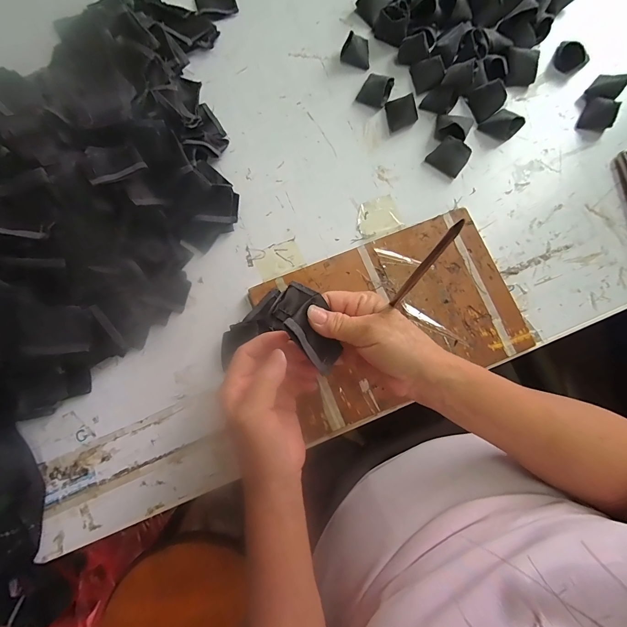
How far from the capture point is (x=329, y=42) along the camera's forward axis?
1.498ft

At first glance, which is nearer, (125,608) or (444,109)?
(444,109)

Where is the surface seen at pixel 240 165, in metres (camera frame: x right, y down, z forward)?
(-0.093, -0.188, 0.421)

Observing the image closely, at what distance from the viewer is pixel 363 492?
1.106ft

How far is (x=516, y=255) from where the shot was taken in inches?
15.66

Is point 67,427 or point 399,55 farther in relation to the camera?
point 399,55

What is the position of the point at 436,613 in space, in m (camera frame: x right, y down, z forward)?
(0.077, 0.188, 0.208)

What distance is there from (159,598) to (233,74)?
775 mm

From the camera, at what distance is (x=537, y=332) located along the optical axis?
37.9 cm

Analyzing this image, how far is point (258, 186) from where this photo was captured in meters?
0.415

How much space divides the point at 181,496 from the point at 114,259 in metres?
0.258

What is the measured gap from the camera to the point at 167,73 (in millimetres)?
406

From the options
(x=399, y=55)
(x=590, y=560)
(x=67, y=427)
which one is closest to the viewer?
(x=590, y=560)

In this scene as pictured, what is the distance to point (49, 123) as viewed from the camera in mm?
328

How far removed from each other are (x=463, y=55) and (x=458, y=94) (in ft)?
0.185

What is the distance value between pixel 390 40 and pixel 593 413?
0.501m

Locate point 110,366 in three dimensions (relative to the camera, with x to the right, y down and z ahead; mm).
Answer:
(-229, 60, 373)

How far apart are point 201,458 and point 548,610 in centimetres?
31.0

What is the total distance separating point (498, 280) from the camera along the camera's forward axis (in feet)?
1.244

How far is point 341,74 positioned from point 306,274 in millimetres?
288

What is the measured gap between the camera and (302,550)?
0.264 m

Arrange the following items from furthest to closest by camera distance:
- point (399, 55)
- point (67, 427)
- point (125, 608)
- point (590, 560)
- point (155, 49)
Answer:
point (125, 608) → point (399, 55) → point (155, 49) → point (67, 427) → point (590, 560)

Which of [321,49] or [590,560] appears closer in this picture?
[590,560]
